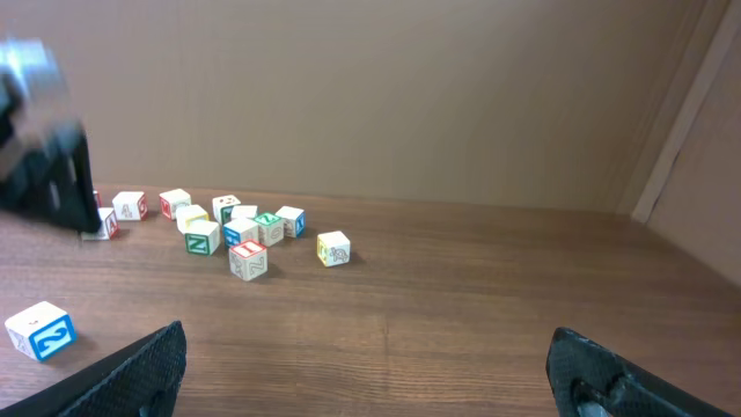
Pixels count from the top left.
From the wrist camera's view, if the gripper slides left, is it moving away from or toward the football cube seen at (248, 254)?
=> toward
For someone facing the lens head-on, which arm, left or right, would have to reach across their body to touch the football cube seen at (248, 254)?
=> left
